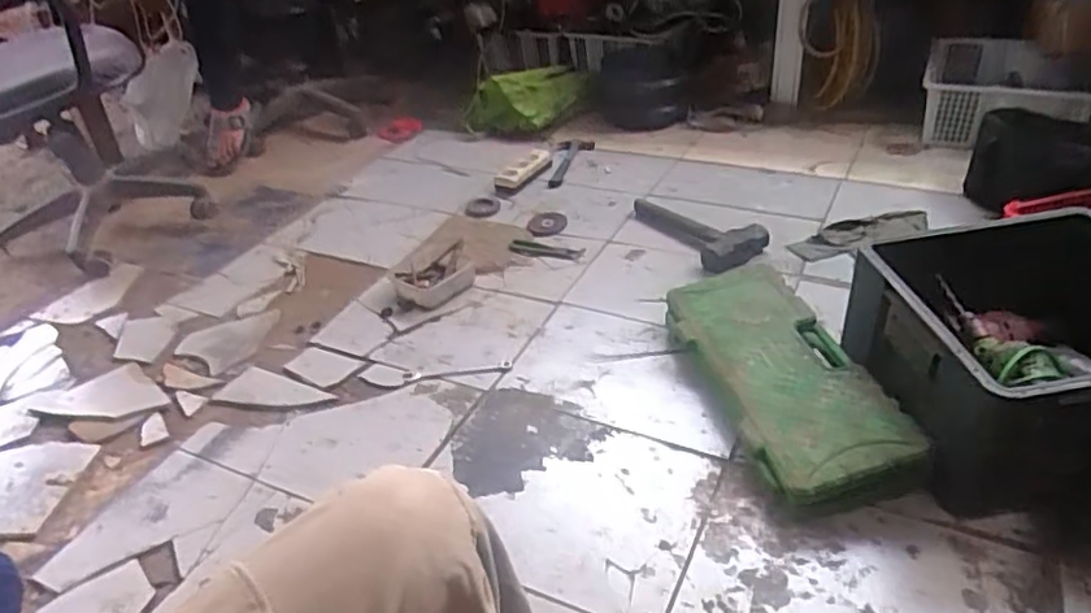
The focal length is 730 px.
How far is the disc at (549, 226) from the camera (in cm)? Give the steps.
Edge pixels: (526, 225), (567, 223)
Actual size ≈ 9.4 cm
Size in pixels = √((567 − 526)² + (225 − 223)²) = 41 px
Depth = focal length × actual size ÷ size in pixels = 730 × 9.4 ÷ 41 = 167.4 cm
